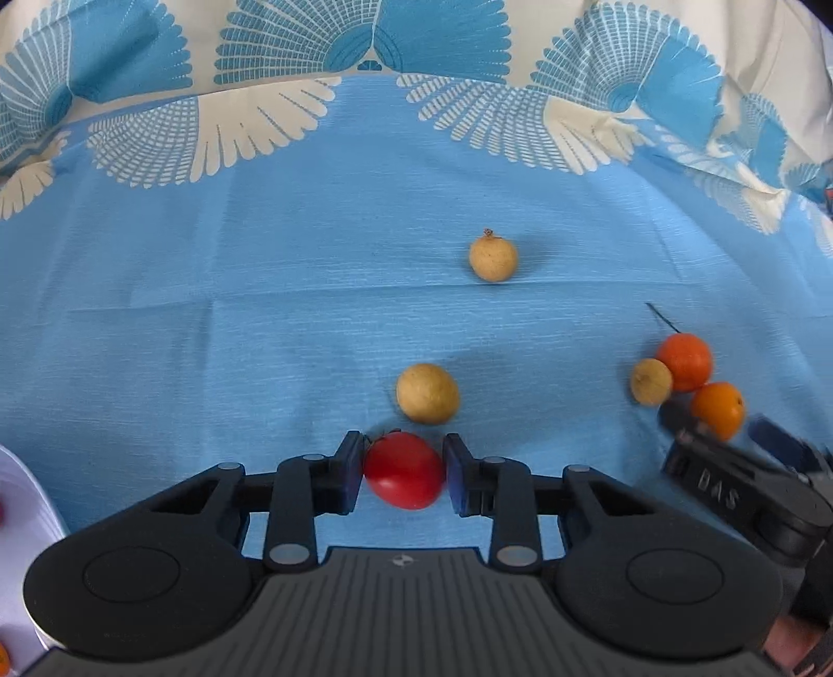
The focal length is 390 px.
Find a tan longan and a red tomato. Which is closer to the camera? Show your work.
Tan longan: at (427, 393), depth ≈ 16.1 cm
Red tomato: at (404, 477), depth ≈ 13.4 cm
Comparison: 13.4 < 16.1
Answer: red tomato
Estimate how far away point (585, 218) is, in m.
0.24
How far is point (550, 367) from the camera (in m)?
0.19
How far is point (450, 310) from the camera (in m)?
0.20
